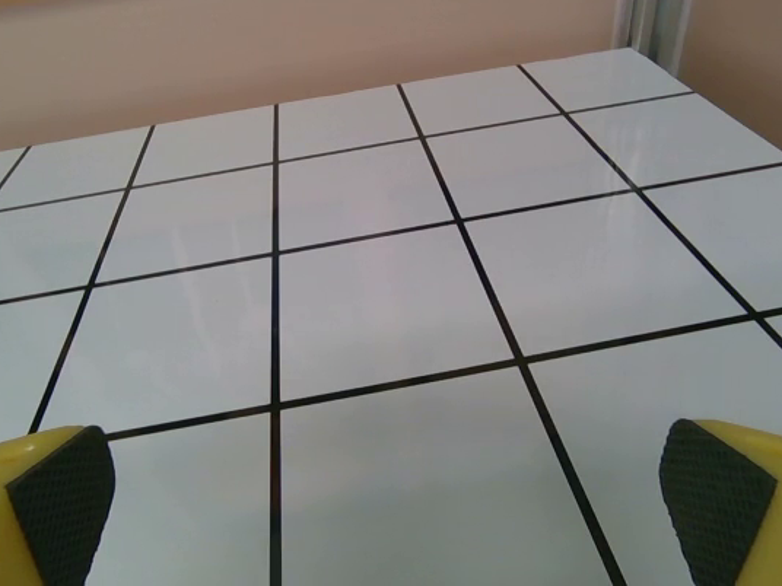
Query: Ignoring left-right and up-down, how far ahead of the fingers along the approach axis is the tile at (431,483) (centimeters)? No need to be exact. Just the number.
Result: 7
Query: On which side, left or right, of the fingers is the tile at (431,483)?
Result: right
